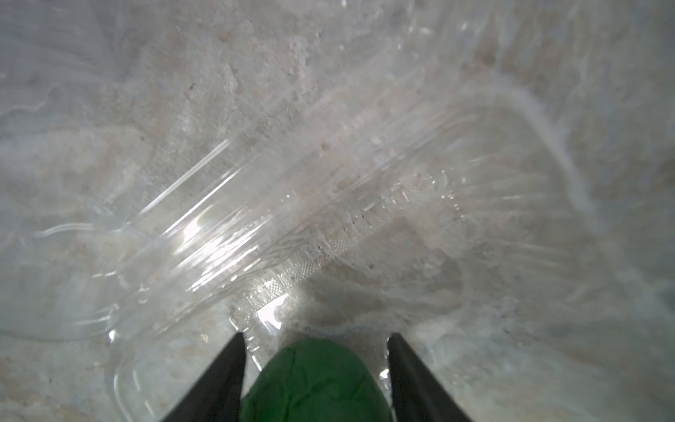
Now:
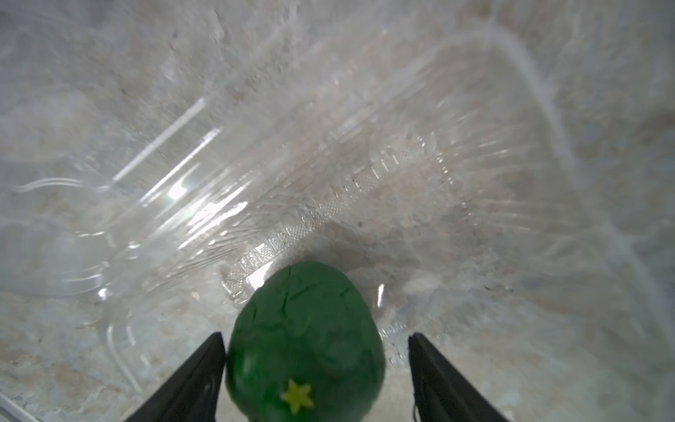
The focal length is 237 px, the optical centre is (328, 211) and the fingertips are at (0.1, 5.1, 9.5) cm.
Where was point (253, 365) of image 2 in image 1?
out of view
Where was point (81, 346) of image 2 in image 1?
[90, 387]
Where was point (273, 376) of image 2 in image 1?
out of view
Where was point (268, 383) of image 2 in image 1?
out of view
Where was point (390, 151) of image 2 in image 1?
[400, 188]
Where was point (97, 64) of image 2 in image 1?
[119, 115]
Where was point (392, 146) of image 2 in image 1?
[402, 183]
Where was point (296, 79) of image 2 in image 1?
[307, 127]
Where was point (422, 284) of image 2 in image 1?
[438, 330]
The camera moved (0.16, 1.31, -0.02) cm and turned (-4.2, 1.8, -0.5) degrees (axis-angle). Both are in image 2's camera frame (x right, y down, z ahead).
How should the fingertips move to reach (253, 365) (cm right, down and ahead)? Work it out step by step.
Same point in image 1: out of view, so can't triangulate
Estimated depth ≈ 8.2 cm
Right of the camera ≈ -2.6 cm
Down from the camera ≈ 5.0 cm
Offset = (right, down, depth) - fingertips = (-2.6, 5.0, 8.2) - (0.1, 5.1, 9.5) = (-2.7, -0.1, -1.3) cm
Between the fingers? maybe
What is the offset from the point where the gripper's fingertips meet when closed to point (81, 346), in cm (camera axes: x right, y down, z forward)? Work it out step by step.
Same point in image 1: (90, 387)
Lens distortion: small
With the camera's turn undone = (90, 387) rotated by (4.2, -1.8, 0.5) degrees = (86, 364)
Parallax in y = 364 - 346 = 18 px
Pixels from centre = 364 - 211 = 153 px
Depth = (focal length * move down - pixels from centre * move ahead) / parallax = (237 * 1.31 - 153 * (-0.02)) / 18 = (310.47 - (-3.06)) / 18 = 313.53 / 18 = 17.4 cm
Right of the camera ≈ -18.2 cm
Down from the camera ≈ 9.3 cm
Offset = (right, down, depth) - fingertips = (-18.2, 9.3, 17.4) - (0.1, 5.1, 9.5) = (-18.3, 4.2, 7.9) cm
Between the fingers? no
